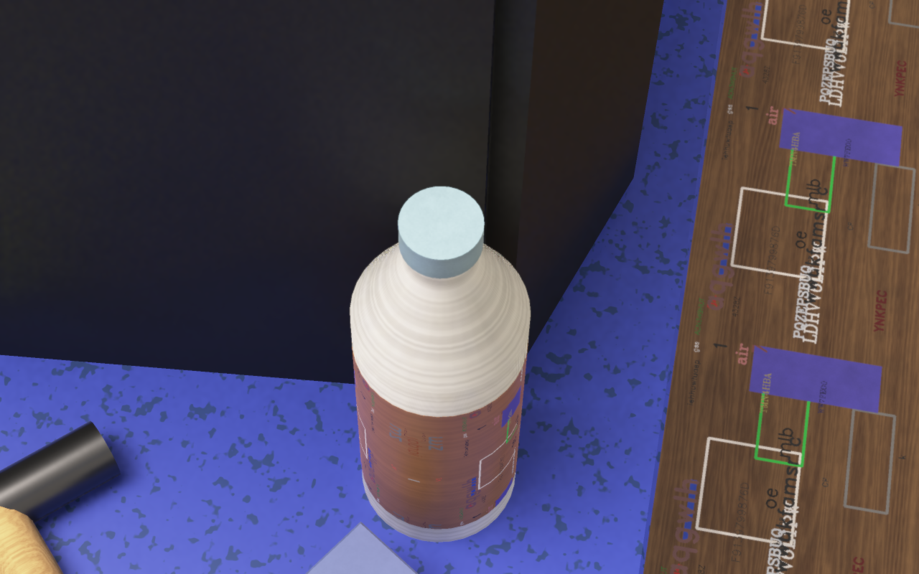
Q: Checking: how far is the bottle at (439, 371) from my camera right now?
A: 69.0 cm
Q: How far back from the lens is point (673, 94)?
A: 94.2 cm
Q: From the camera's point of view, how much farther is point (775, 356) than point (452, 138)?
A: 104.3 cm
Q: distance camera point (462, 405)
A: 70.8 cm
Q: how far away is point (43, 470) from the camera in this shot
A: 80.8 cm
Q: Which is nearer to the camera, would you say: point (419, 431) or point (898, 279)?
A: Point (419, 431)
